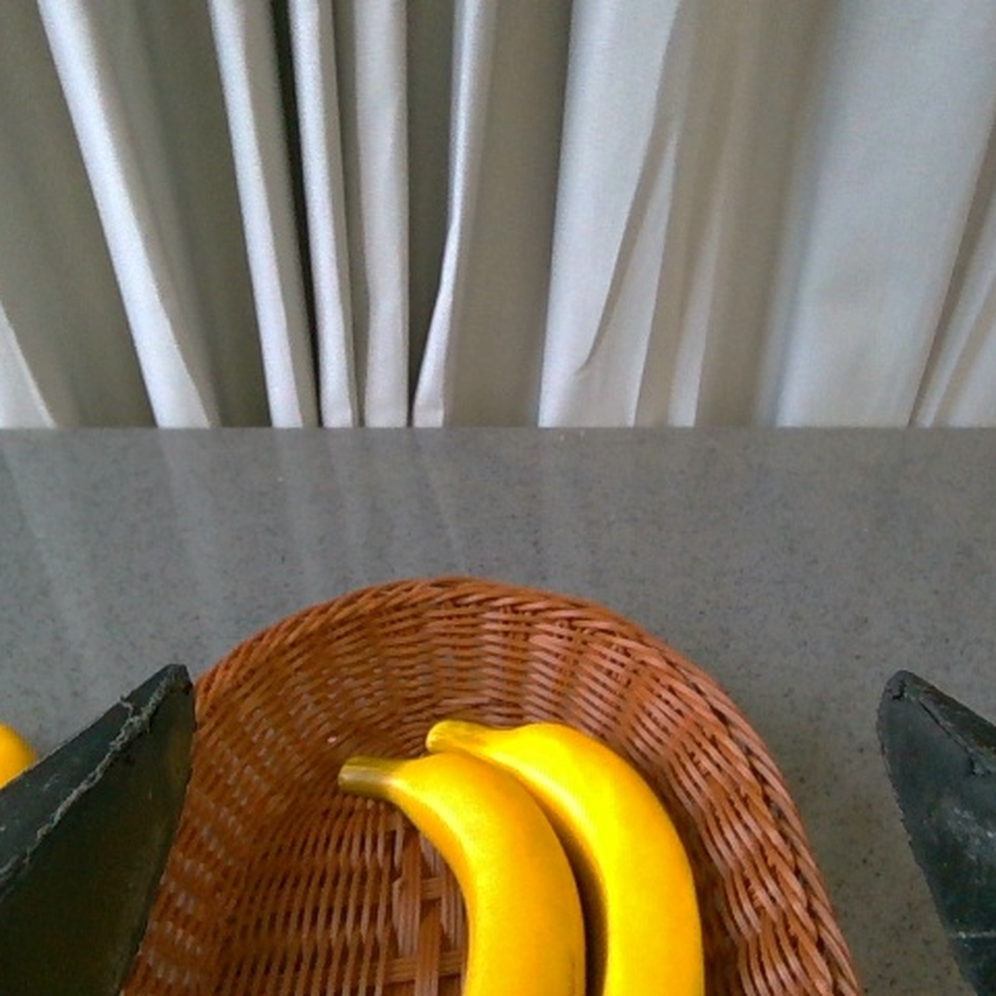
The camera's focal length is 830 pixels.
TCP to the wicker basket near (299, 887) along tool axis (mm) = 128
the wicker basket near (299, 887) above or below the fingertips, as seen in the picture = below
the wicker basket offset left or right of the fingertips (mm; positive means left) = 75
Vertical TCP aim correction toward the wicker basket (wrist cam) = down
